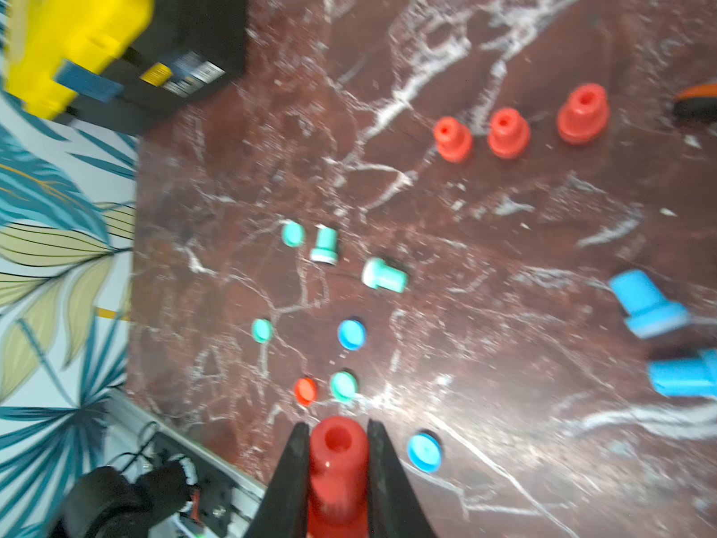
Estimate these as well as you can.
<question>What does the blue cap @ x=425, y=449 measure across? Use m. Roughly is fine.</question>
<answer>0.03 meters</answer>
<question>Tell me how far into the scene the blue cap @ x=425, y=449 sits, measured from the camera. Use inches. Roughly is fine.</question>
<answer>10 inches</answer>
